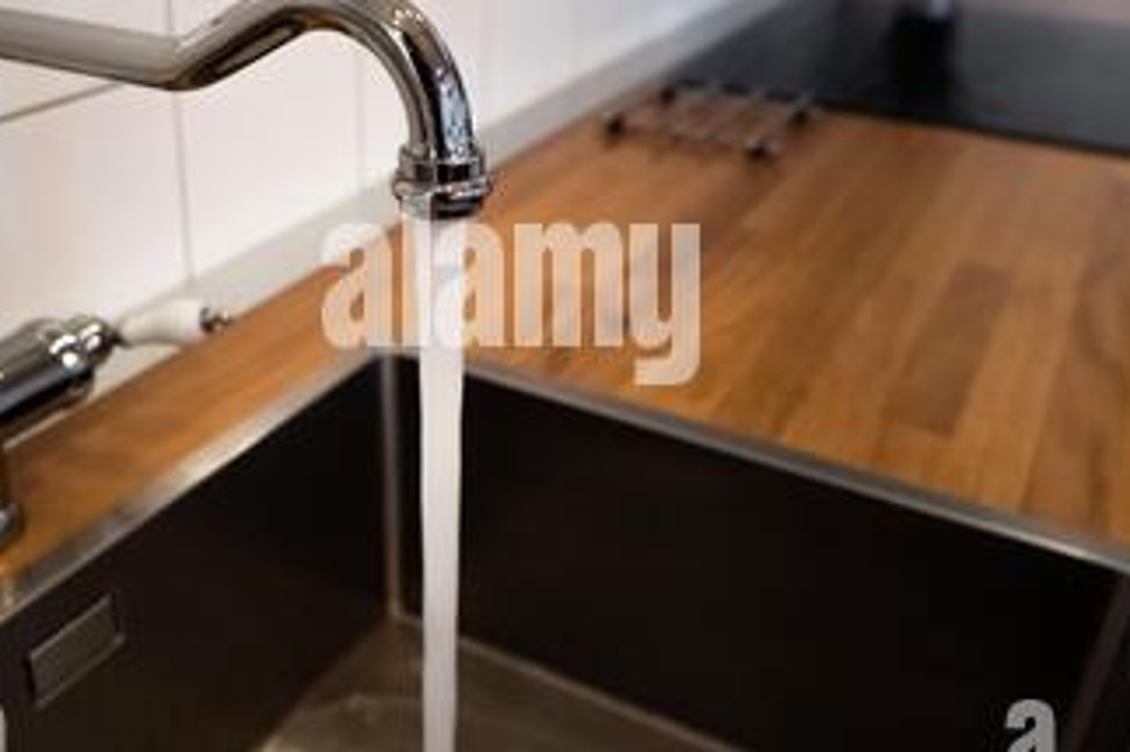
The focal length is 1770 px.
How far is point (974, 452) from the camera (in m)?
0.945
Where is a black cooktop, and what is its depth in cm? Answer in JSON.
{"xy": [991, 78], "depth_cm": 165.7}
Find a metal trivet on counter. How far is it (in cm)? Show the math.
Location: (715, 117)
Endpoints: (606, 117), (813, 117)
Apparent span = 813 - 606 = 207 px
Physical span: about 17.3 cm
Distance = focal length * physical span / apparent span = 1770 * 17.3 / 207 = 147.9 cm
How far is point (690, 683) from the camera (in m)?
1.001
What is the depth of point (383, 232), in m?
1.192
